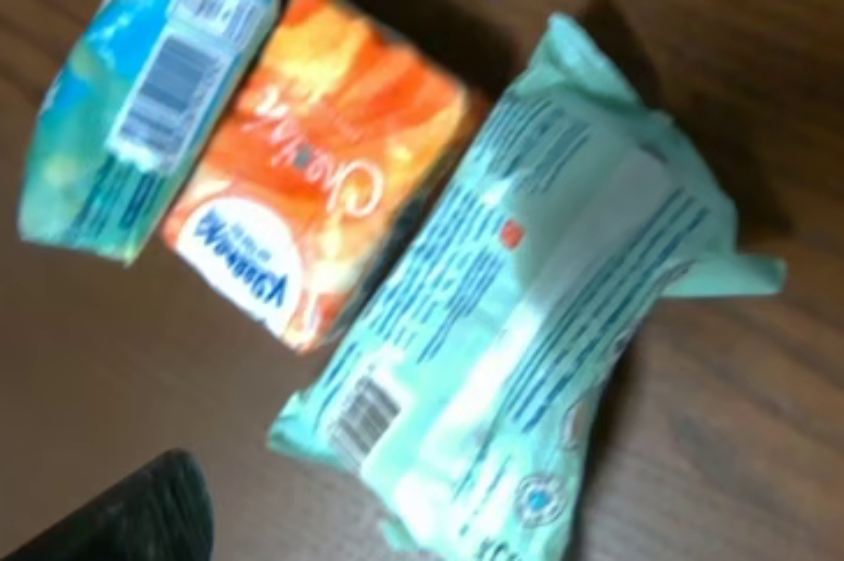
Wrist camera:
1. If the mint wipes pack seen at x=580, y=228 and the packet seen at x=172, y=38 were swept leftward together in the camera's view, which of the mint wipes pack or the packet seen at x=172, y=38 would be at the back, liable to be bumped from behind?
the mint wipes pack
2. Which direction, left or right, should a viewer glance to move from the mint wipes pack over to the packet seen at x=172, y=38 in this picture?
left
